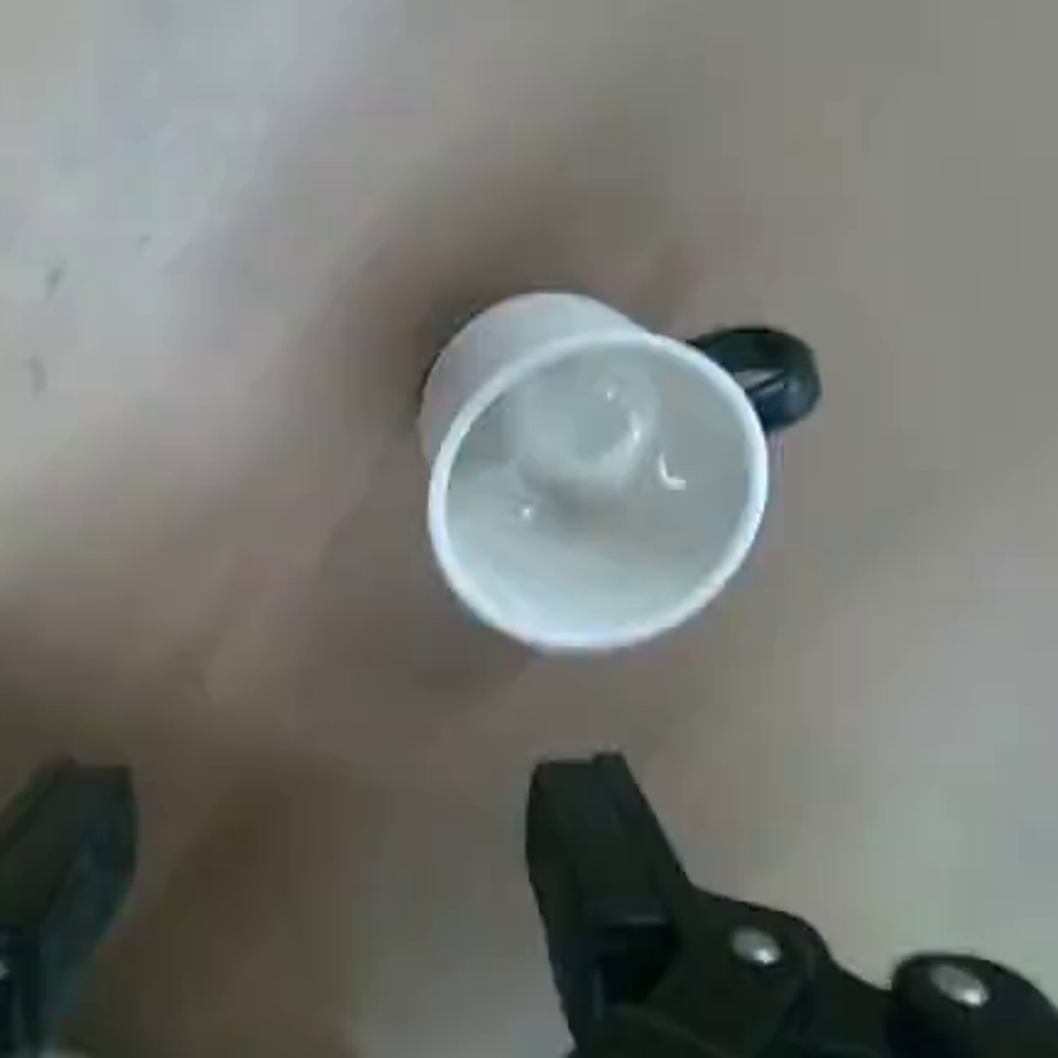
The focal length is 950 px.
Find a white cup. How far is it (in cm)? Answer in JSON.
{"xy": [596, 444], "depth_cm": 34.8}
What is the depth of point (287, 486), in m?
0.349
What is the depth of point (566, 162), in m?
0.314
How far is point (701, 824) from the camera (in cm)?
41.6
